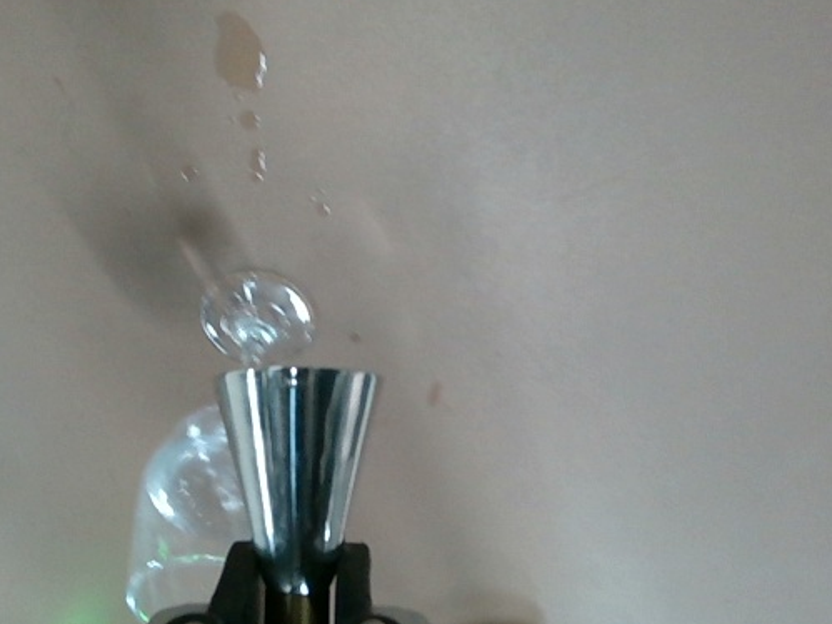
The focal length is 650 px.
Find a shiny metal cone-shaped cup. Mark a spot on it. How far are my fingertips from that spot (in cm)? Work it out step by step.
Where the fingertips would meet: pixel (298, 607), depth ≈ 16.4 cm
Shiny metal cone-shaped cup: pixel (294, 417), depth ≈ 15.7 cm
Forward = object depth - fingertip depth = 15.7 - 16.4 = -0.7 cm
Right of the fingertips ≈ 0.0 cm
Down from the fingertips ≈ -4.9 cm
Total distance = sqrt(forward^2 + right^2 + down^2) = sqrt((-0.7)^2 + 0.0^2 + (-4.9)^2) = 4.9 cm
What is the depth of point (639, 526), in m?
0.532
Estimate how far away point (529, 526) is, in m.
0.533
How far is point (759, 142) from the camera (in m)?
0.331
